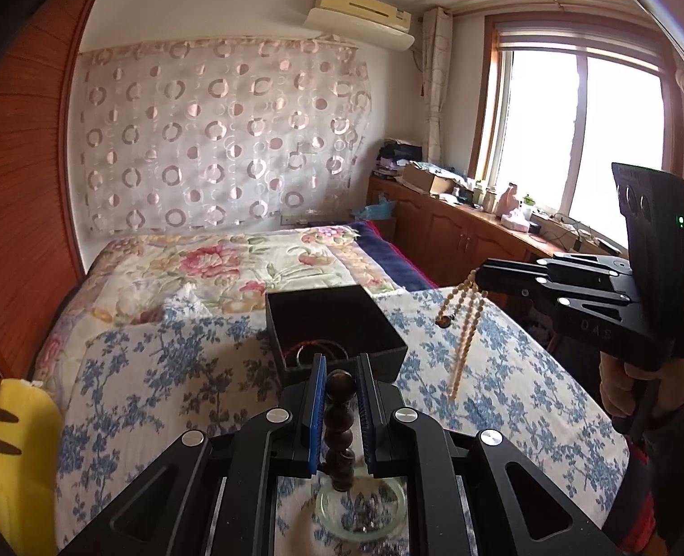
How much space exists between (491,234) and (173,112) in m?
2.175

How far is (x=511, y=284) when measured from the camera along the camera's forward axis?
15.8 cm

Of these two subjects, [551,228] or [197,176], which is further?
[197,176]

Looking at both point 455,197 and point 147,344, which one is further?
point 455,197

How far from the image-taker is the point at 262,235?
1348mm

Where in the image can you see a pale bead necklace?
[474, 321]

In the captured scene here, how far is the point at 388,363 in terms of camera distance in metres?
0.272

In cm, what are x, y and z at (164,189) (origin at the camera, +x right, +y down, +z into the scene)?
(-127.3, -66.0, 163.0)

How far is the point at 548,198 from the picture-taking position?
140.7 cm

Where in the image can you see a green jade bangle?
[364, 513]

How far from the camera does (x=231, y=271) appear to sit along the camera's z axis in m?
1.047

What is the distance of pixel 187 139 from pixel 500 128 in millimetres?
2271

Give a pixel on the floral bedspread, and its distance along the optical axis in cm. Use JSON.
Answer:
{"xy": [161, 369], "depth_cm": 26.1}

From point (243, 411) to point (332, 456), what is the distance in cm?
16.7

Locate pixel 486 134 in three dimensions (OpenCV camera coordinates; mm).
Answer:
(1066, -1087, 1662)

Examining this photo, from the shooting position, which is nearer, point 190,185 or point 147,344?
point 147,344

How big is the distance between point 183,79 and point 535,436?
2.315 m

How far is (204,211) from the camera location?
185.9 centimetres

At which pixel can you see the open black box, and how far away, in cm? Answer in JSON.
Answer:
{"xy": [337, 320], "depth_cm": 36.8}

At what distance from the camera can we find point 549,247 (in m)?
1.152

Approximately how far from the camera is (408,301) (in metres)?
0.454
